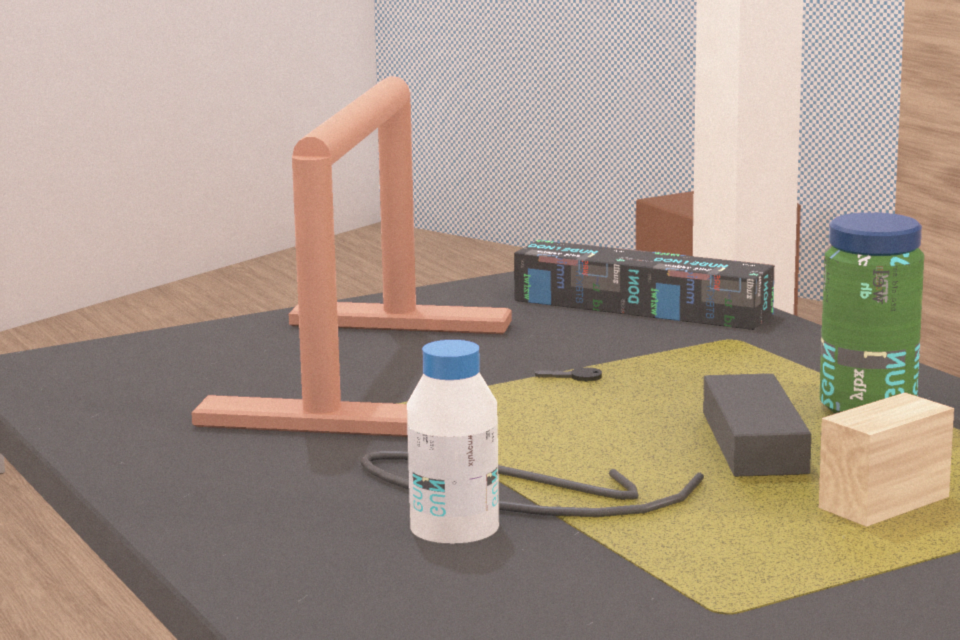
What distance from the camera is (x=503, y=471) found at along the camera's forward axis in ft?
3.686

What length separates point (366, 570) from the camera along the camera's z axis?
1001 mm

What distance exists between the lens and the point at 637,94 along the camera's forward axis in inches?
196.20

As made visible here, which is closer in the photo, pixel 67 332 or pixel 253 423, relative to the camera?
pixel 253 423

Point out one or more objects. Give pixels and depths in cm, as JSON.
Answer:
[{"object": "key", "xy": [573, 374], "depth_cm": 129.3}]

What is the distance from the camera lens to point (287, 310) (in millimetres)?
1468

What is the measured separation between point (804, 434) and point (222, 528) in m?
0.334

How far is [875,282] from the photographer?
117.4cm

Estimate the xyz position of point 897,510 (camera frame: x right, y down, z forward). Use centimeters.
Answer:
(22.8, 10.4, 105.8)

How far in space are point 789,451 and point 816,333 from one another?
0.290 meters

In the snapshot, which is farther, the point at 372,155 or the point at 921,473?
the point at 372,155

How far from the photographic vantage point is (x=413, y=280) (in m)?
1.407

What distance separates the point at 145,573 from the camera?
101.9cm

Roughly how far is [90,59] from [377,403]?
3.676 m

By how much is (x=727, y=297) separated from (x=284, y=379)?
0.329m

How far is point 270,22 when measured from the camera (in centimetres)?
517.4

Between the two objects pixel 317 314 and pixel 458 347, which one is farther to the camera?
pixel 317 314

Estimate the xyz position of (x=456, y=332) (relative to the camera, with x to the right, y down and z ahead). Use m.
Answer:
(-0.017, 0.009, 1.402)
